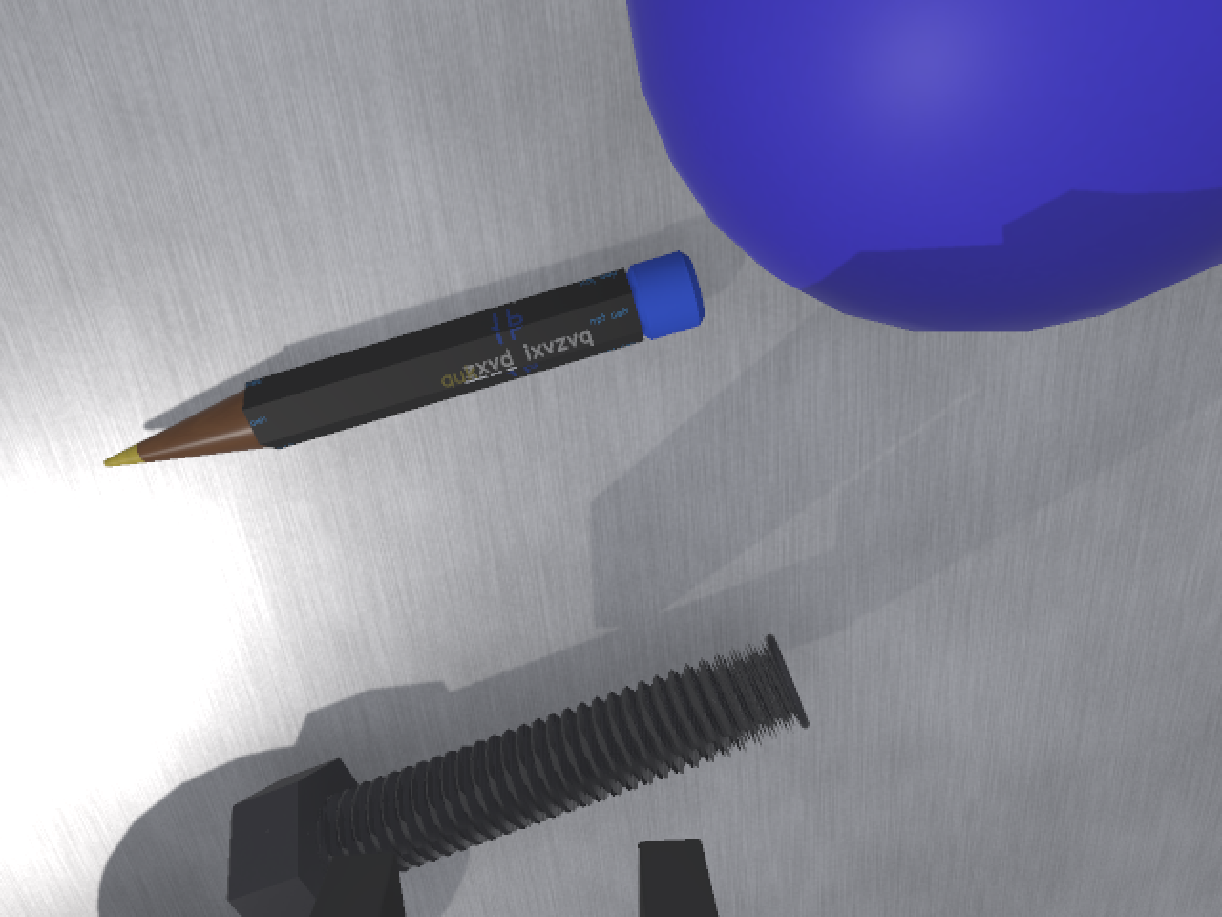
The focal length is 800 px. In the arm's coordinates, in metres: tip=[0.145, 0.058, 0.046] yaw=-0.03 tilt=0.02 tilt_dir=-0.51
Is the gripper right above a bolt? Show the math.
Bolt: pixel (499, 780)
Going straight down, the gripper lands at: (529, 772)
Offset right in the picture ~ -0.005 m
Offset up in the picture ~ -0.001 m
Picture right, in the arm's axes = (cos(yaw), sin(yaw)) = (cos(-0.03), sin(-0.03)) = (1.000, -0.030)
Picture up, in the arm's axes = (-sin(yaw), cos(yaw)) = (0.030, 1.000)
Move = offset right * picture right + offset up * picture up = -0.005 * (1.000, -0.030) + (-0.001) * (0.030, 1.000) = (-0.005, -0.001) m
Target = tip + move = (0.145, 0.058) + (-0.005, -0.001) = (0.140, 0.057) m
Distance to move = sqrt((-0.005)**2 + (-0.001)**2) = 0.005 m
Lined up (within 0.02 m)? 0.005 < 0.02, so yes
